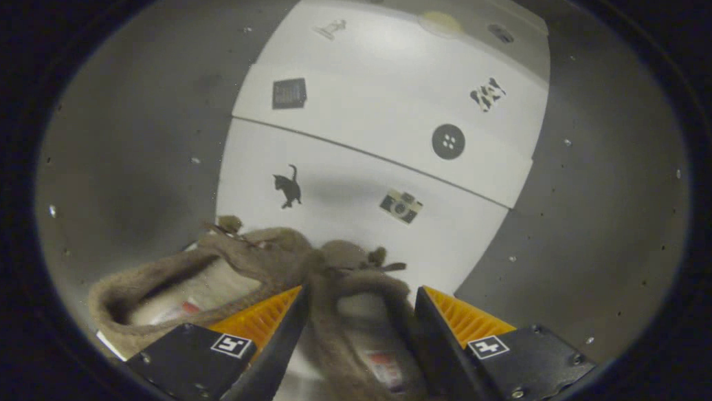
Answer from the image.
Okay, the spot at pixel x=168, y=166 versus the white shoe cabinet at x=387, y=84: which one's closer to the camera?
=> the spot at pixel x=168, y=166
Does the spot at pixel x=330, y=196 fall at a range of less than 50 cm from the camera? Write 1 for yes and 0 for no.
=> 1
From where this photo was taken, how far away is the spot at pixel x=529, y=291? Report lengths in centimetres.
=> about 14.9 cm
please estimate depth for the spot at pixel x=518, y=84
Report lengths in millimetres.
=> about 187 mm
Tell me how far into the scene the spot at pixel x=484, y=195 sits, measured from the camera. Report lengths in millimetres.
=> about 226 mm
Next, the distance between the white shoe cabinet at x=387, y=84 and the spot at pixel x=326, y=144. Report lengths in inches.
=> about 3.7 in
